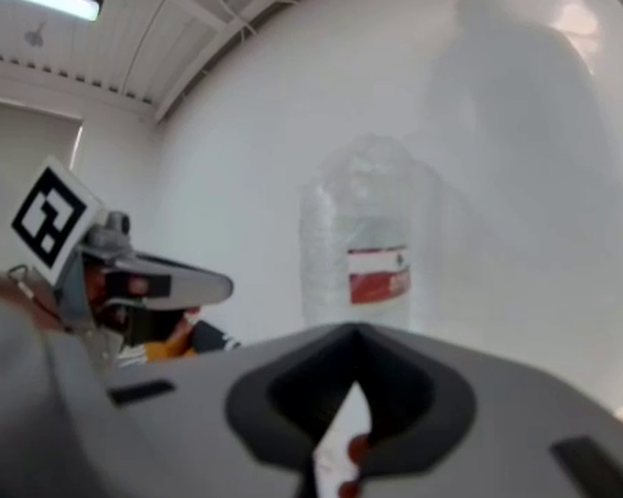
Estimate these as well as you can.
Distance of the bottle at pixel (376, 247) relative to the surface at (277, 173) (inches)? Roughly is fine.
It comes to 25 inches.
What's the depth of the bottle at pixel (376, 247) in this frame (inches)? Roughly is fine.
Roughly 14 inches from the viewpoint.
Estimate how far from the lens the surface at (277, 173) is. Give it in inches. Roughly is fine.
Roughly 34 inches.
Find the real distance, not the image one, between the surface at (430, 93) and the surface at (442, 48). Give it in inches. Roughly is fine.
Straight line: 8 inches.
